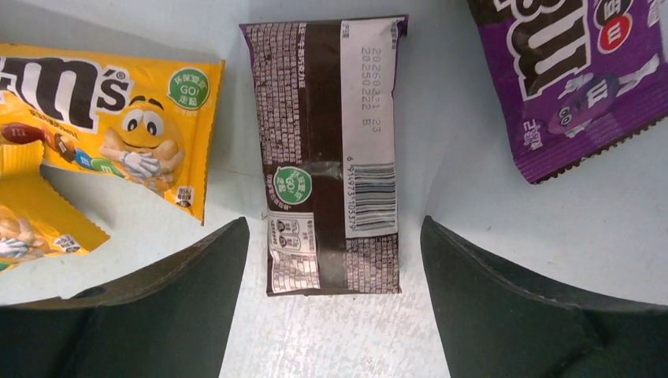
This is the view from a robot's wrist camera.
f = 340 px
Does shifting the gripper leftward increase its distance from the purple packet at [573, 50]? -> yes
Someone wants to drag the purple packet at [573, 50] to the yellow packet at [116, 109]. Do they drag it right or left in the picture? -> left
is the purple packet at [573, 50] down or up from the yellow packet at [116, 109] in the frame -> up
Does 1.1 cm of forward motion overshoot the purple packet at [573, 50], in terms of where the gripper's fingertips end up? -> no
